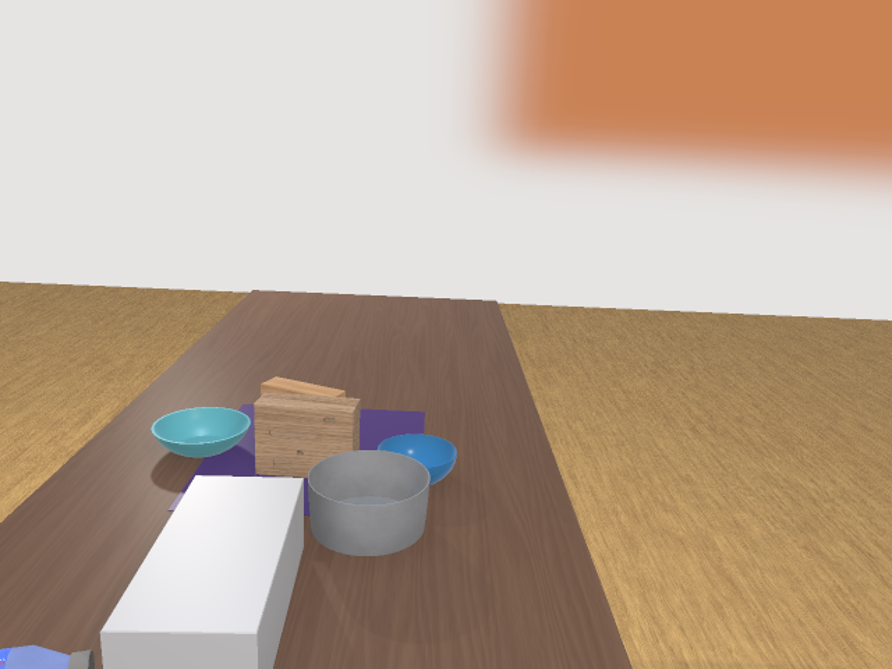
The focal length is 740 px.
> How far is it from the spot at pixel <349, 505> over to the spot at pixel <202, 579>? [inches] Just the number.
7
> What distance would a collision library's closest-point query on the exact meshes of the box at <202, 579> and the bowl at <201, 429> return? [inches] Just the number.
7
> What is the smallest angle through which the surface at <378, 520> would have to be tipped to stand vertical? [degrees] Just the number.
3
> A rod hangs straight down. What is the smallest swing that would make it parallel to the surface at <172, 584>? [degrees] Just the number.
90
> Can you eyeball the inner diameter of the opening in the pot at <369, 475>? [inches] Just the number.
5
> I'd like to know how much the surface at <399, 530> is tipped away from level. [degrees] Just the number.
86
